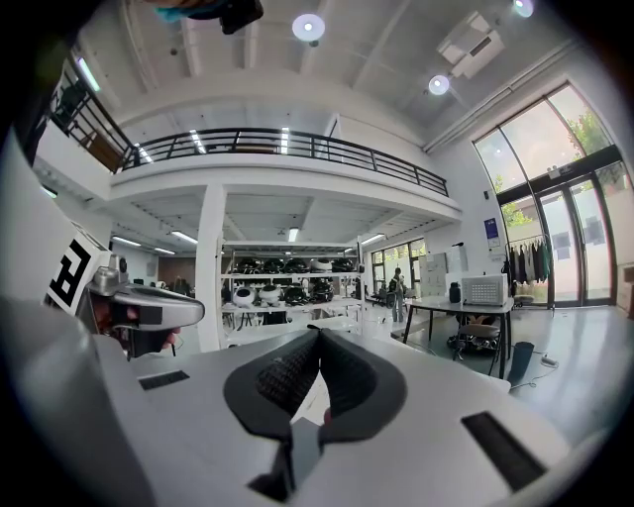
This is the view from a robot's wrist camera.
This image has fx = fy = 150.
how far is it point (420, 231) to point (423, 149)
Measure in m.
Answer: The Euclidean distance from point (420, 231) to point (423, 149) measures 2.74 metres.
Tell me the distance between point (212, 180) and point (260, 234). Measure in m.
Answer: Going straight from point (212, 180) to point (260, 234) covers 2.69 metres.
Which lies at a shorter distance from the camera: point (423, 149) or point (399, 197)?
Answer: Between point (399, 197) and point (423, 149), the nearer to the camera turns out to be point (399, 197).
